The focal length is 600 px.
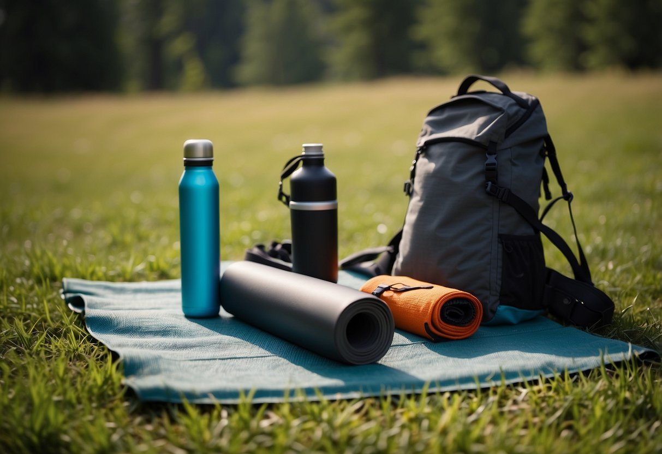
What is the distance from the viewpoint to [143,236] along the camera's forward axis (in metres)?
5.41

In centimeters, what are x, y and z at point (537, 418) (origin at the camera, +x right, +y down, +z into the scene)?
(68, 63, 198)

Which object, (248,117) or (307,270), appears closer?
(307,270)

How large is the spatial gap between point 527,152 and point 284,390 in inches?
69.7

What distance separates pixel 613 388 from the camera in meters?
2.10

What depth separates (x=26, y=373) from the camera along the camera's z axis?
2.37 metres

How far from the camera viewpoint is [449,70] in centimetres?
4200

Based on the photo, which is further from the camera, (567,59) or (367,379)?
(567,59)

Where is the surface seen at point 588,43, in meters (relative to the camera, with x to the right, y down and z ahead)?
(16.34, -11.62, 38.09)

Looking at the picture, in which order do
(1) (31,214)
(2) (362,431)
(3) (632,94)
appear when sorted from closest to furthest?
1. (2) (362,431)
2. (1) (31,214)
3. (3) (632,94)

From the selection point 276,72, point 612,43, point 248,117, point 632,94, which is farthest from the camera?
point 276,72

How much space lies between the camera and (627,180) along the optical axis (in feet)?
22.8

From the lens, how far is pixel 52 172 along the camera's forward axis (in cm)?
1322

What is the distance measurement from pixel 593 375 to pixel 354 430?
1060 millimetres

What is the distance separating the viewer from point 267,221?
18.8ft

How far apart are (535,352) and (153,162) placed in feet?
41.1

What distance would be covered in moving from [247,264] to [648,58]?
121 feet

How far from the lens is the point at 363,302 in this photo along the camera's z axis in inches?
92.9

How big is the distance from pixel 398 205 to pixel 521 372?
4.37 m

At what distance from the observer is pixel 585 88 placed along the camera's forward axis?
1546 centimetres

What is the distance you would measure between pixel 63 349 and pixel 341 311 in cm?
123

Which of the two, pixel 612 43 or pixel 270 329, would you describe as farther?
pixel 612 43

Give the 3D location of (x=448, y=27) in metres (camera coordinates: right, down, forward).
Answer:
(7.61, -12.97, 38.94)
